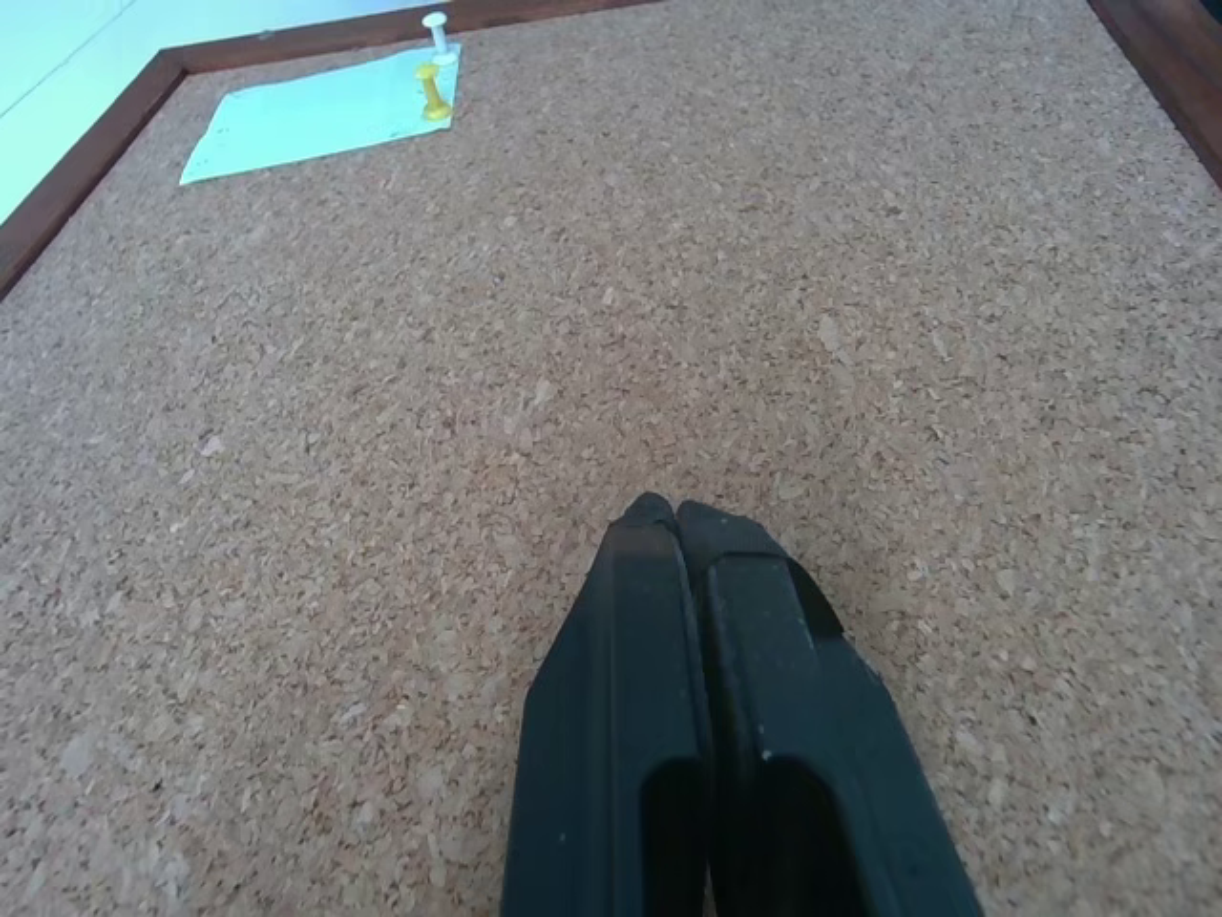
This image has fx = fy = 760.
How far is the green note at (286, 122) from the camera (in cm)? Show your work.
Real size ≈ 6.7 cm
Edges: (198, 143), (423, 90)
Size in the image = √((423 − 198)² + (143 − 90)²) = 231 px
Distance = focal length × real size / size in the image = 760 × 6.7 / 231 = 22.0 cm
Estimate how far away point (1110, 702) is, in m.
0.085
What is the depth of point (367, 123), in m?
0.202
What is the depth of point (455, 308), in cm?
14.7
